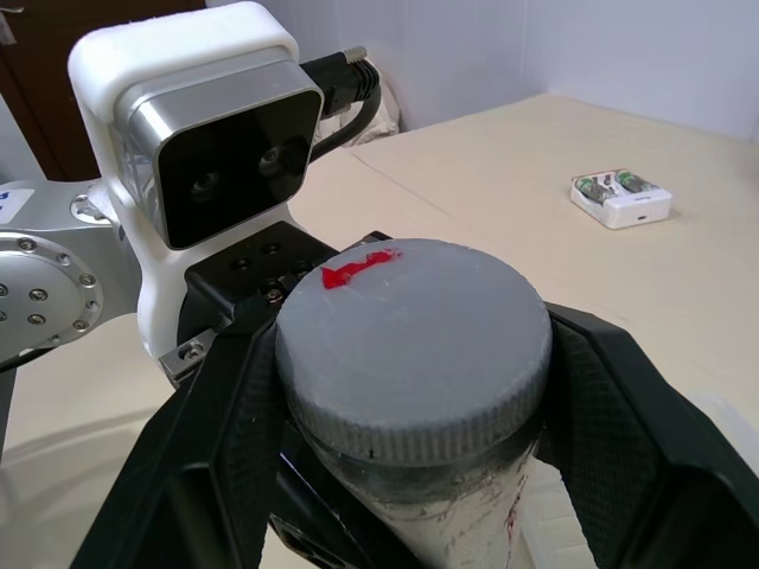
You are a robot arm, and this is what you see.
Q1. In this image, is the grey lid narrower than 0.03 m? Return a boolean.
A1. false

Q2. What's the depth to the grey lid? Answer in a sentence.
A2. The grey lid sits about 0.079 m away.

